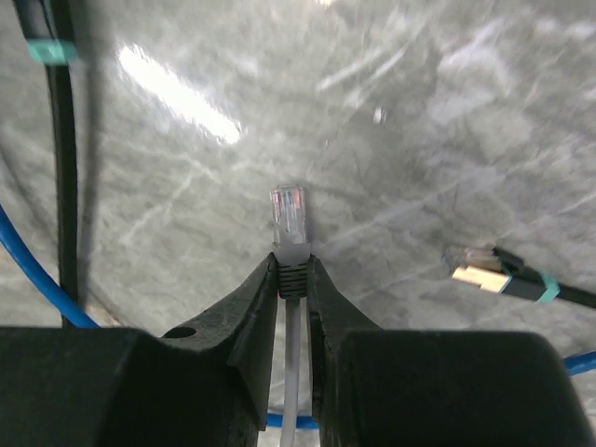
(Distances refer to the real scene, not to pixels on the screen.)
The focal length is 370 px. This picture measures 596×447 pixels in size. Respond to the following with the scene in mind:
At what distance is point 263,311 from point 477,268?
0.083 meters

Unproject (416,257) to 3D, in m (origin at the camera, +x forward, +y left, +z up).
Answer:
(0.147, -0.045, -0.014)

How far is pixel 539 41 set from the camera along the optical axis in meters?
0.115

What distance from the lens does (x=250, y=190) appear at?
141 mm

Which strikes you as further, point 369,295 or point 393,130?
point 369,295

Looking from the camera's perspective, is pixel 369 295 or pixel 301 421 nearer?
pixel 369 295

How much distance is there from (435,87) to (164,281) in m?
0.133

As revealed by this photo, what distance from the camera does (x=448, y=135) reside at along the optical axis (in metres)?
0.128

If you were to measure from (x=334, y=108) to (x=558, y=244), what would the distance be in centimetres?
10.2

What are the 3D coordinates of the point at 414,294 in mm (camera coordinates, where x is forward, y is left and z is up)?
(154, -46, -31)

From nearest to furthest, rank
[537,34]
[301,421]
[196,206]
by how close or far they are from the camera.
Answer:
[537,34] < [196,206] < [301,421]

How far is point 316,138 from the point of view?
5.17 inches

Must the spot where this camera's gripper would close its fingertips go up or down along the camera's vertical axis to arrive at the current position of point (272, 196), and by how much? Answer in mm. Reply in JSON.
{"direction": "up", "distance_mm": 28}

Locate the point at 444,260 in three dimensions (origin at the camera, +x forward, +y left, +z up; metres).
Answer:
(0.146, -0.056, -0.016)

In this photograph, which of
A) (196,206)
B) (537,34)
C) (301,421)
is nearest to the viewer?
(537,34)

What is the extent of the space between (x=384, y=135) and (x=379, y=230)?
3.7 centimetres

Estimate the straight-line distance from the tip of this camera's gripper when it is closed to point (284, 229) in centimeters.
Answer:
1.9

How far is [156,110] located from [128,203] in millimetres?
40

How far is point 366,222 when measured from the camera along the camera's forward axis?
0.469 ft

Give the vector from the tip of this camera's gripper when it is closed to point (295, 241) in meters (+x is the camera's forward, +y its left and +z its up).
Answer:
(-0.010, -0.002, 0.011)

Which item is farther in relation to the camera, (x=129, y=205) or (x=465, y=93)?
(x=129, y=205)

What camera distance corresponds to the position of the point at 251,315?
3.45 inches

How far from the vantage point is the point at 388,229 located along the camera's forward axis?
0.143 m

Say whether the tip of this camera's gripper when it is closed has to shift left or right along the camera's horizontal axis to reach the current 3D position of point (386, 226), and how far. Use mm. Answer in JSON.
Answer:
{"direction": "right", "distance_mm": 37}

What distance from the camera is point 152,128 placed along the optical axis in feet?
0.439

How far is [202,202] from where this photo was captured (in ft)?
0.472

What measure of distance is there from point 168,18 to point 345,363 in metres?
0.126
